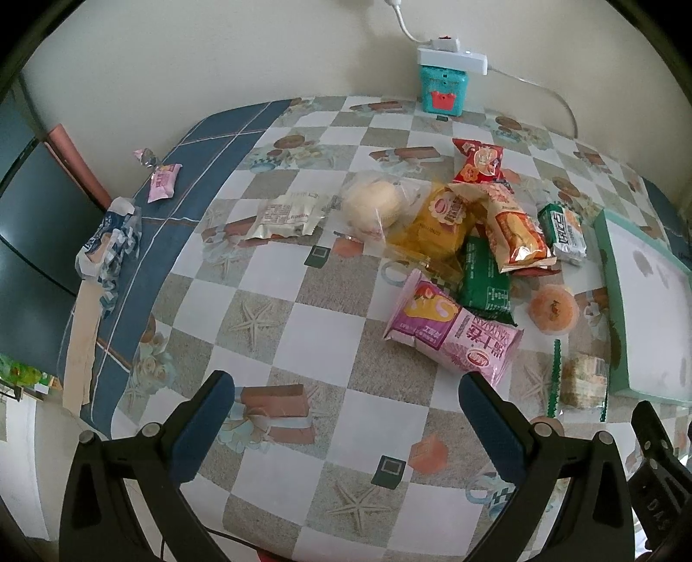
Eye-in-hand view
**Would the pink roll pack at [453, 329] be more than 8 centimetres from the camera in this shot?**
Yes

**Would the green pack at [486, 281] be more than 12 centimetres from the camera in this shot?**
Yes

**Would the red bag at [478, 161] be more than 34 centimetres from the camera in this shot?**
No

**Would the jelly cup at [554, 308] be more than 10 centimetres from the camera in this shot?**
Yes

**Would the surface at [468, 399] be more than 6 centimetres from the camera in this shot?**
Yes

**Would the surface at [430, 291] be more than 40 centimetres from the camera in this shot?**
No

